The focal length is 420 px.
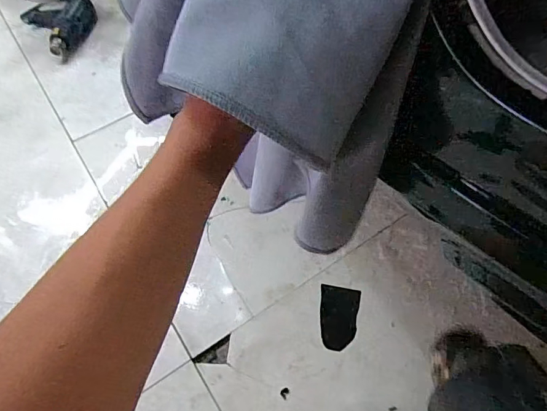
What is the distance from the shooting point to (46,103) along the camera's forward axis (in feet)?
3.392

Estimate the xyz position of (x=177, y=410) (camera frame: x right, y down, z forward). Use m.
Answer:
(-0.142, 0.302, 0.621)

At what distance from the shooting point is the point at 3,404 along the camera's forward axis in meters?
0.163

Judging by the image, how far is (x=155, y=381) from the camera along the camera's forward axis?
644 mm

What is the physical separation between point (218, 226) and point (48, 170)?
1.506 feet

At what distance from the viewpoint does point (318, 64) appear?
170 millimetres

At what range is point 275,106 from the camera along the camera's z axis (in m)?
0.170

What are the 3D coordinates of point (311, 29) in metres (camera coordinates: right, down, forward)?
(0.015, -0.069, 0.166)

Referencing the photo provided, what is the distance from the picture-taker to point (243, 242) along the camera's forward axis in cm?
79.0

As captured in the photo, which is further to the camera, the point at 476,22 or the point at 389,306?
the point at 389,306

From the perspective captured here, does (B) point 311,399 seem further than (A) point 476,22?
Yes

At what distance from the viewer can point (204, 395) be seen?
631 millimetres

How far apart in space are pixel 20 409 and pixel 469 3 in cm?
25.3

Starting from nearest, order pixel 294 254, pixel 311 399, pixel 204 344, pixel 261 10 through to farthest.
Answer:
1. pixel 261 10
2. pixel 311 399
3. pixel 204 344
4. pixel 294 254

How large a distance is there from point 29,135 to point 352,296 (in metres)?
0.838

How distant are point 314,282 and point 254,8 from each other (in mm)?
610

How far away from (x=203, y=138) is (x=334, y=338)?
0.553m

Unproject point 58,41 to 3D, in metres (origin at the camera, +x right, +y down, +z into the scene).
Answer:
(-0.577, -0.439, 1.128)

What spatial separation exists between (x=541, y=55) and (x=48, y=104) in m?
1.088

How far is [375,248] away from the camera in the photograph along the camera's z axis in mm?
762

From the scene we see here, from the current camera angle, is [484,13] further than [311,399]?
No

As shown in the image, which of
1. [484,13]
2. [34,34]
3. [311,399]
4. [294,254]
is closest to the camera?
[484,13]

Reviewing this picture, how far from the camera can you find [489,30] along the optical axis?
190 millimetres
